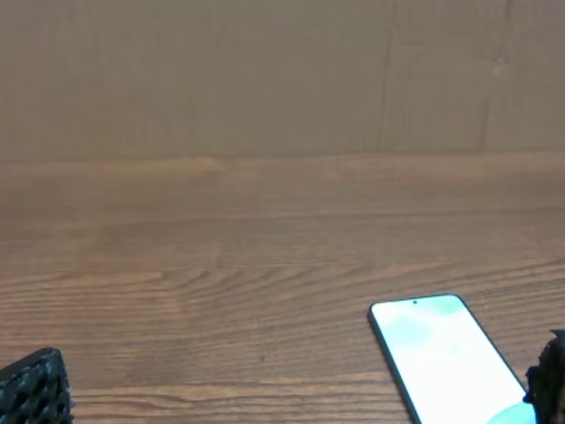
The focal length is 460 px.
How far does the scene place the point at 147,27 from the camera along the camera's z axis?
52.2cm

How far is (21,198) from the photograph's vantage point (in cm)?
51.5

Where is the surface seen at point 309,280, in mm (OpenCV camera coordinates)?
(23, 58, 387)

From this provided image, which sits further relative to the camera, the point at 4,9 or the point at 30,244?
the point at 4,9

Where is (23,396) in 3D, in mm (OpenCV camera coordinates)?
(-47, 33, 83)

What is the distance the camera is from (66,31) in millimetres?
519

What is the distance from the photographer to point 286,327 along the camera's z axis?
33.8 cm

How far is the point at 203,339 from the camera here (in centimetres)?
32.9

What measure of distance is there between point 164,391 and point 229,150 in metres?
0.364

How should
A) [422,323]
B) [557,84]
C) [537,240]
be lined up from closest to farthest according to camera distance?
[422,323] < [537,240] < [557,84]

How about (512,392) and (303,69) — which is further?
(303,69)

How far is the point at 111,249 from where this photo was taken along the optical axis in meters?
0.427

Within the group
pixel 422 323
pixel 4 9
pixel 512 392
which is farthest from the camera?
pixel 4 9

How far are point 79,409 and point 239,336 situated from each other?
11.1cm

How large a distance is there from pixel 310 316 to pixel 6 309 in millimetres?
238

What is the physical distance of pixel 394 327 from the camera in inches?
12.56

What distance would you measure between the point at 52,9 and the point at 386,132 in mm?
422

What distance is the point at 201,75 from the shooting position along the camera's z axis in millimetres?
551

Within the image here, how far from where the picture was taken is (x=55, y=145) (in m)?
0.581

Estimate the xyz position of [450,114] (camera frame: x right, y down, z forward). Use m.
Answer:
(0.222, -0.128, 0.595)

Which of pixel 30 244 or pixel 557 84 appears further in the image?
pixel 557 84

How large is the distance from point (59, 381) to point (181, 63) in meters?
0.501

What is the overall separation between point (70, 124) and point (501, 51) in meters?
0.544
